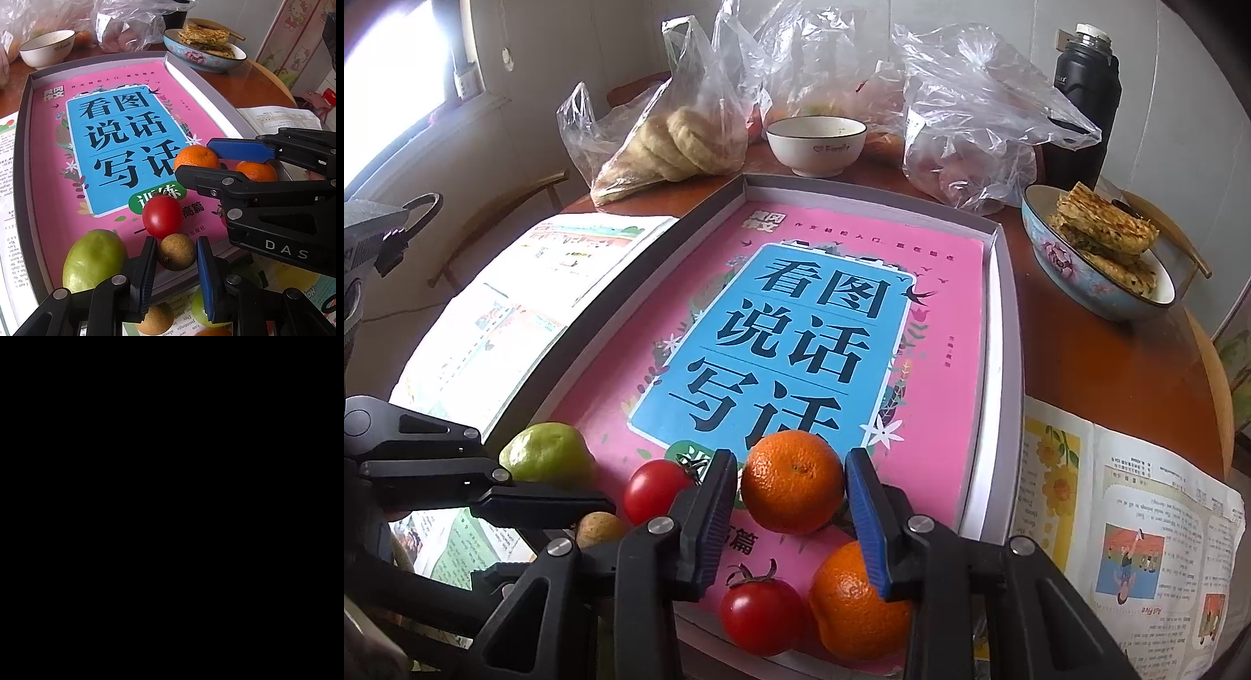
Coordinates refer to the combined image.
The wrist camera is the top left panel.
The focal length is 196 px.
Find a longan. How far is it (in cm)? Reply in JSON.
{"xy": [176, 252], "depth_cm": 10.8}
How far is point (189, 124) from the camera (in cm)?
21.5
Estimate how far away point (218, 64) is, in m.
0.30
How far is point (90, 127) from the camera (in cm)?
18.2
